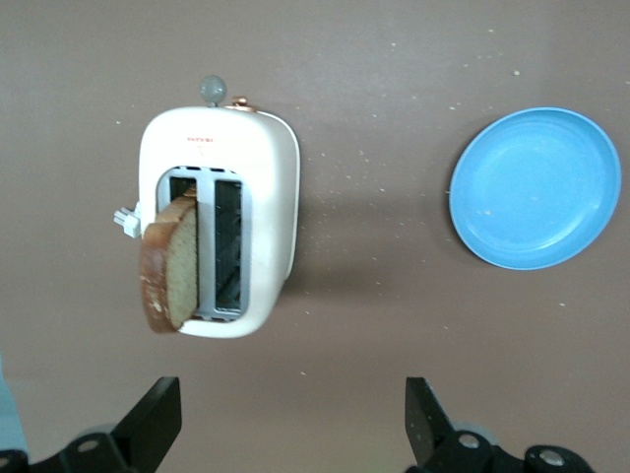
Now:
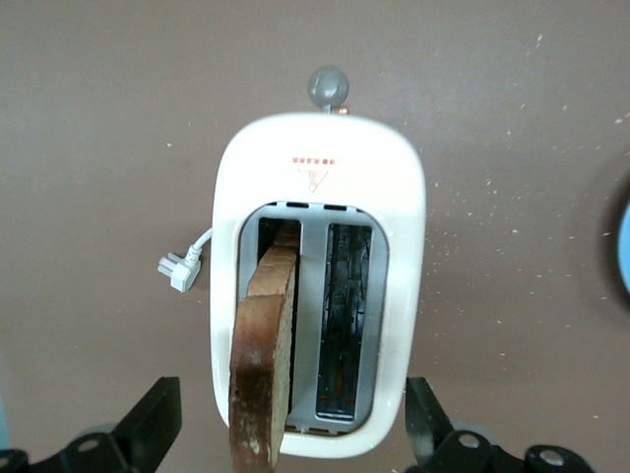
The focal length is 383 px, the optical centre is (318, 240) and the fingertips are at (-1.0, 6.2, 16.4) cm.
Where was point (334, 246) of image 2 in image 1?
[220, 196]
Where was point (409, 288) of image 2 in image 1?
[269, 224]
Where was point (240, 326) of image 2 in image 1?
[146, 238]
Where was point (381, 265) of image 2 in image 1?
[248, 207]
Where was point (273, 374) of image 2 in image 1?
[166, 265]
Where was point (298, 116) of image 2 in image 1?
[190, 110]
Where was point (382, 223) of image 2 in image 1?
[246, 179]
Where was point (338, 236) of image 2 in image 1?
[222, 189]
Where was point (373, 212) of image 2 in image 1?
[240, 172]
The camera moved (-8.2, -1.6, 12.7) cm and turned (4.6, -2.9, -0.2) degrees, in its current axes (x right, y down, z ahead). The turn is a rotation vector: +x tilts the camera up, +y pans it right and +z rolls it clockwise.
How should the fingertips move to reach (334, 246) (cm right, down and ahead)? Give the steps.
Match in image 1: (220, 196)
Lens distortion: small
Without the rotation = (220, 196) rotated by (-4.6, 2.9, 0.2) degrees = (241, 227)
Parallax in x = 241 - 334 = -93 px
Pixels from centre = 241 - 318 = -77 px
Depth = (focal length · move right - pixels from centre · move ahead) / parallax = (383 · (-8.2) - (-77) · 12.7) / (-93) = (-3140.6 - (-977.9)) / (-93) = -2162.7 / (-93) = 23.3 cm
Right of the camera = (x - centre x) · depth / focal length = (334 - 318) · 23.3 / 383 = 1.0 cm
Down from the camera = (y - centre y) · depth / focal length = (246 - 240) · 23.3 / 383 = 0.4 cm
From the fingertips = (right, down, depth) - fingertips = (1.0, 0.4, 23.3) - (-1.0, 6.2, 16.4) = (2.0, -5.8, 6.9) cm
If I closed now, would that point be between the fingertips? no
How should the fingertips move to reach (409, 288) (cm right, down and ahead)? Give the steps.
Match in image 1: (269, 224)
Lens distortion: small
Without the rotation = (269, 224) rotated by (-4.6, 2.9, 0.2) degrees = (289, 255)
Parallax in x = 289 - 409 = -120 px
Pixels from centre = 289 - 318 = -29 px
Depth = (focal length · move right - pixels from centre · move ahead) / parallax = (383 · (-8.2) - (-29) · 12.7) / (-120) = (-3140.6 - (-368.3)) / (-120) = -2772.3 / (-120) = 23.1 cm
Right of the camera = (x - centre x) · depth / focal length = (409 - 318) · 23.1 / 383 = 5.5 cm
Down from the camera = (y - centre y) · depth / focal length = (288 - 240) · 23.1 / 383 = 2.9 cm
From the fingertips = (right, down, depth) - fingertips = (5.5, 2.9, 23.1) - (-1.0, 6.2, 16.4) = (6.5, -3.3, 6.7) cm
If I closed now, would that point be between the fingertips? no
